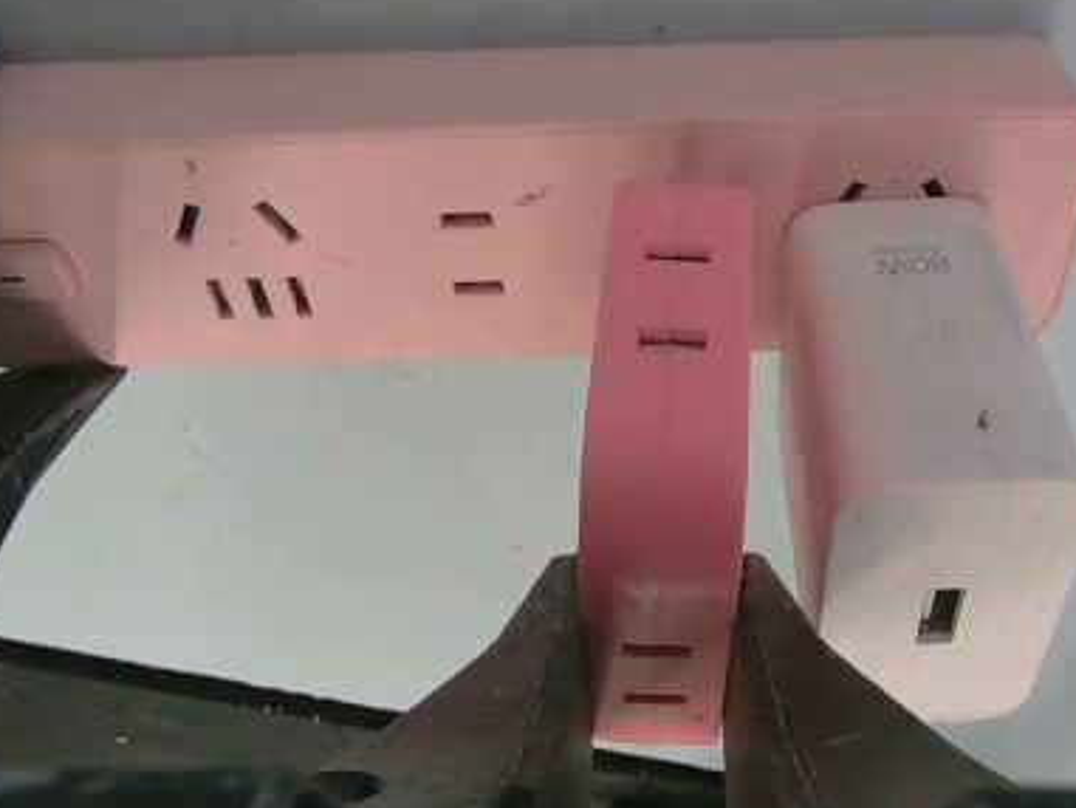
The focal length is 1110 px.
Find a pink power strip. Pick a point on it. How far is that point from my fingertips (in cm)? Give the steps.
Where the fingertips would meet: at (661, 565), depth ~ 14.9 cm
Pink power strip: at (673, 326), depth ~ 12.8 cm
Forward = object depth - fingertip depth = 12.8 - 14.9 = -2.1 cm
Right of the fingertips ~ 0.2 cm
Down from the fingertips ~ -3.0 cm
Total distance = sqrt(forward**2 + right**2 + down**2) = sqrt((-2.1)**2 + 0.2**2 + (-3.0)**2) = 3.7 cm
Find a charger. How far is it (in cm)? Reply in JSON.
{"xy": [944, 501], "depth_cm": 13.2}
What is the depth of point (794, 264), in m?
0.162
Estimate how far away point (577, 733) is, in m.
0.085
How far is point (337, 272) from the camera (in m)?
0.172
